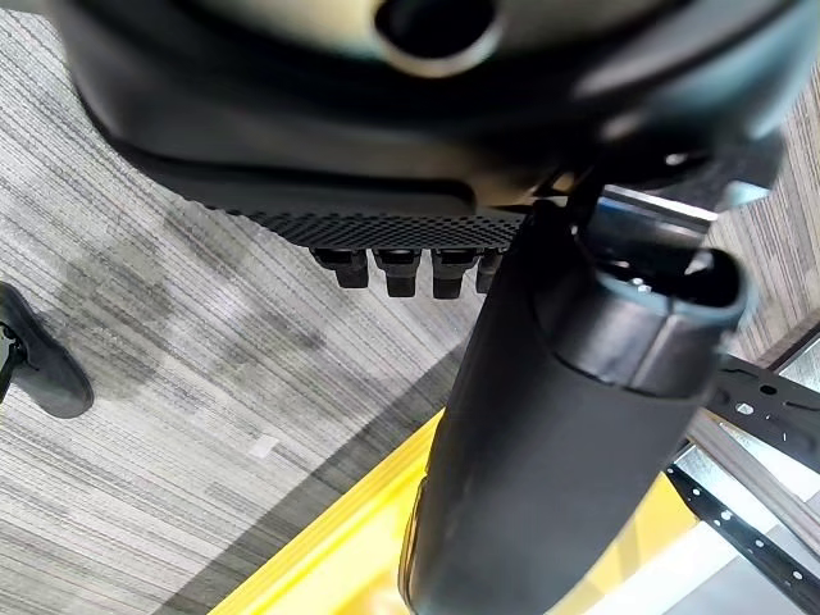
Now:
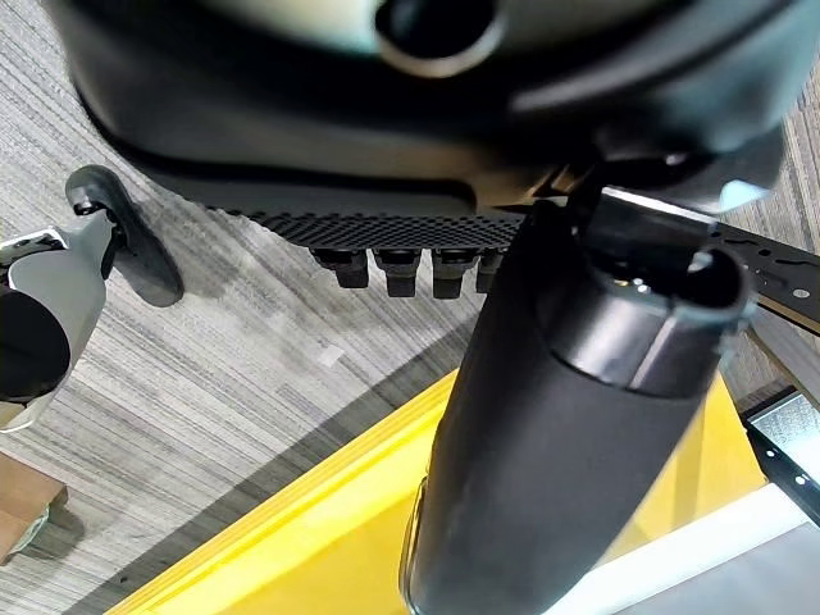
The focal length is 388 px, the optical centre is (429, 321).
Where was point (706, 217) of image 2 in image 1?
on the gripper
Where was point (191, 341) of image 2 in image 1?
[104, 450]
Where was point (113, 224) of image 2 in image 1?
[11, 341]
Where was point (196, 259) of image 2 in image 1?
[107, 364]
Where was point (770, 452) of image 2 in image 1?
[696, 491]
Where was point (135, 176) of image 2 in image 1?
[38, 286]
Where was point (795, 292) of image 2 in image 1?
hidden
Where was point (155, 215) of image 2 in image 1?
[60, 325]
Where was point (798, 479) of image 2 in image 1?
[724, 515]
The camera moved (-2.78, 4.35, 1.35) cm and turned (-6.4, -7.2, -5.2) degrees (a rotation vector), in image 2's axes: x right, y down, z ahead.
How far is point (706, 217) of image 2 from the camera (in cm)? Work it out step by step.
Match in image 1: it moves with the camera, so can't triangulate
Estimated depth ≈ 4.1 cm
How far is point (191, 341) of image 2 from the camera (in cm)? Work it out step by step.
Match in image 1: (104, 450)
Lens distortion: small
With the camera's turn undone = (104, 450) rotated by (6.4, 7.2, 5.2) degrees = (179, 370)
Shift in y = 370 − 341 = 29 px
Pixels from centre = 370 − 321 = 49 px
Depth = (focal length × move down − pixels from centre × move ahead) ÷ shift = (388 × 4.35 − 49 × 1.35) ÷ 29 = (1687.8 − 66.15) ÷ 29 = 1621.65 ÷ 29 = 55.9 cm
